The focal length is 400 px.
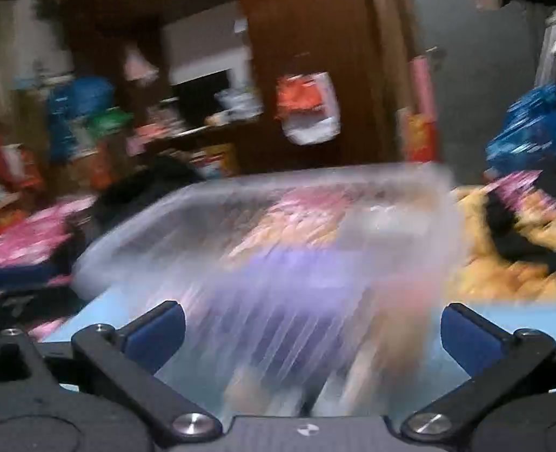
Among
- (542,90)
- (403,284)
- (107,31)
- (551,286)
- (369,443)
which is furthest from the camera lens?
(107,31)

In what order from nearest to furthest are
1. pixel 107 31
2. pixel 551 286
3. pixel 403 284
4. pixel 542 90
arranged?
pixel 403 284
pixel 551 286
pixel 542 90
pixel 107 31

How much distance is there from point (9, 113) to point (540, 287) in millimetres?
3926

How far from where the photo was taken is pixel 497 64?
7.147 ft

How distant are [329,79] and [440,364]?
7.645 feet

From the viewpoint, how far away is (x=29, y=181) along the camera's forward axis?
310.7 cm

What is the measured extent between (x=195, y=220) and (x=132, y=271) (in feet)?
0.569

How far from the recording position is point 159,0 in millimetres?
2617

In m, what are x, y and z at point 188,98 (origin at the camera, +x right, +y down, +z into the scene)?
(-0.739, -1.028, 3.111)

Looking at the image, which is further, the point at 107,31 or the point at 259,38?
the point at 107,31

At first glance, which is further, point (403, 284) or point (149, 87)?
point (149, 87)

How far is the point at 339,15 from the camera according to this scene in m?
2.184

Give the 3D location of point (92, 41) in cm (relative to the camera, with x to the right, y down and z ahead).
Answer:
(-167.3, -158.6, 302.0)

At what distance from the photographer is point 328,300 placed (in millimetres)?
237

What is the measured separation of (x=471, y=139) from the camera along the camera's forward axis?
2.425 metres

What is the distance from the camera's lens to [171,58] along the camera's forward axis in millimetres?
3328

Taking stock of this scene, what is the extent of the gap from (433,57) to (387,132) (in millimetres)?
600

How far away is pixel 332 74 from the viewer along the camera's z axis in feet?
7.743

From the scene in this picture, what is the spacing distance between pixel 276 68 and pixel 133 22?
4.555 feet

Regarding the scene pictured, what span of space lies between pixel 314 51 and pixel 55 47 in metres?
2.703

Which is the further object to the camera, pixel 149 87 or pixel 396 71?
pixel 149 87

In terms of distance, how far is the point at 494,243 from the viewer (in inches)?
36.78

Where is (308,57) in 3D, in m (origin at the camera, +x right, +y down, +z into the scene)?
(0.177, -1.061, 2.376)
